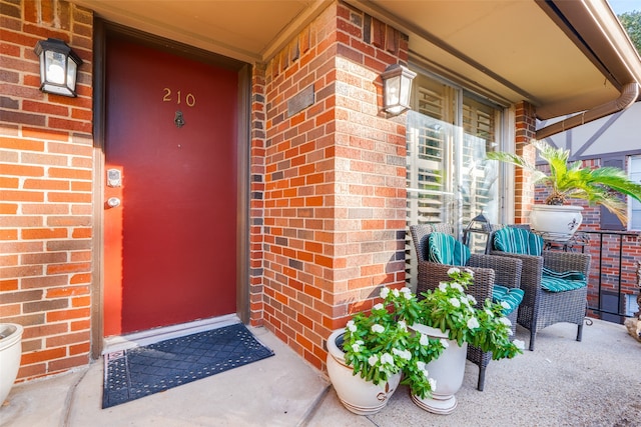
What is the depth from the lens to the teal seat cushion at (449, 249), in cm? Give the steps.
Edges: (428, 252), (470, 252)
True size across the view ≈ 31.8 cm
Size in the image = 470 − 428 = 42 px
Focal length ≈ 300 px
Distance = focal length × true size / size in the image = 300 × 31.8 / 42 = 227.1 cm
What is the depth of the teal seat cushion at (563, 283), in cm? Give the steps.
Edges: (541, 281), (585, 286)
True size across the view ≈ 35.6 cm
Size in the image = √((585 − 541)² + (286 − 281)²) = 44 px
Distance = focal length × true size / size in the image = 300 × 35.6 / 44 = 242.7 cm
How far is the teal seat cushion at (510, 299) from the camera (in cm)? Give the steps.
Edges: (492, 295), (524, 295)
True size across the view ≈ 21.3 cm
Size in the image = 524 − 492 = 32 px
Distance = focal length × true size / size in the image = 300 × 21.3 / 32 = 199.7 cm
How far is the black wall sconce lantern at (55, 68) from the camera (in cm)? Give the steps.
Edges: (58, 39), (58, 95)
True size across the view ≈ 31.2 cm
Size in the image = 95 − 39 = 56 px
Distance = focal length × true size / size in the image = 300 × 31.2 / 56 = 167.1 cm
